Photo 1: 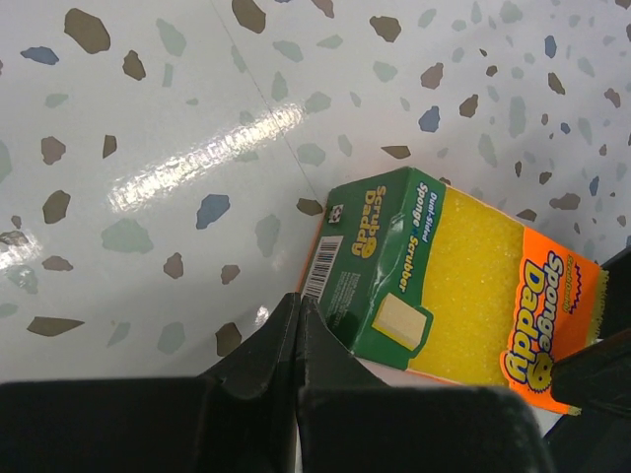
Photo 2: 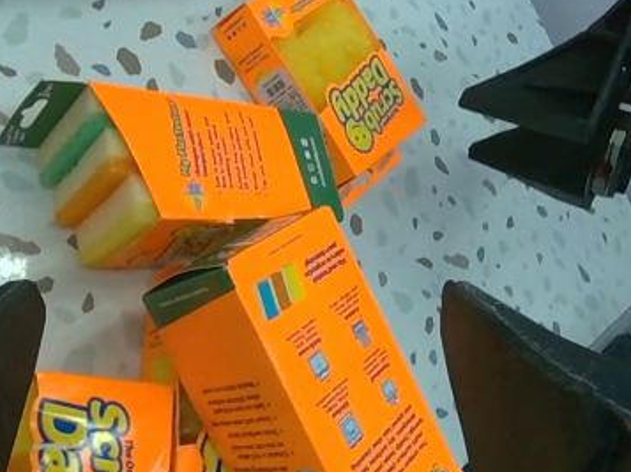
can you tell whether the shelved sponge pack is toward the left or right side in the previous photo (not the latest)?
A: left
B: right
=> B: right
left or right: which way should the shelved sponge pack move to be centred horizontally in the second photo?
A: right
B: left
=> A: right
